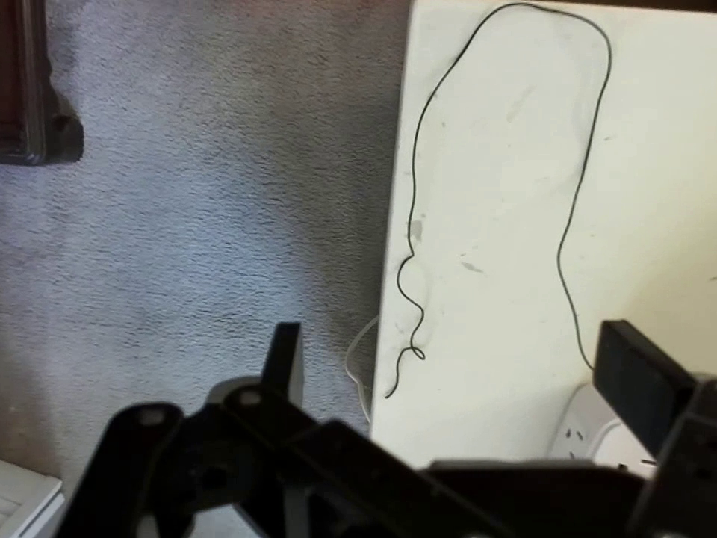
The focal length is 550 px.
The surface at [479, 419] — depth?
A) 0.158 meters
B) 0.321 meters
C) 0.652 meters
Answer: B
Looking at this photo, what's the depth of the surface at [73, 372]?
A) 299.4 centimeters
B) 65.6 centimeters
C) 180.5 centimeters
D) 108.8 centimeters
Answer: D
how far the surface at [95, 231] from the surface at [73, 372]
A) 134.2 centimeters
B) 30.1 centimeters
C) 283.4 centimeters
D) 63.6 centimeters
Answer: B
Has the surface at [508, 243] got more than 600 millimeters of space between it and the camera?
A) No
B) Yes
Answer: A
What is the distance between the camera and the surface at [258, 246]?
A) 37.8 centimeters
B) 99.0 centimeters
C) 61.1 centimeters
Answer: B
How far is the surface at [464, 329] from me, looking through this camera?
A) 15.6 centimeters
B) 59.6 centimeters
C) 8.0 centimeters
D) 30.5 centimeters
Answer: D
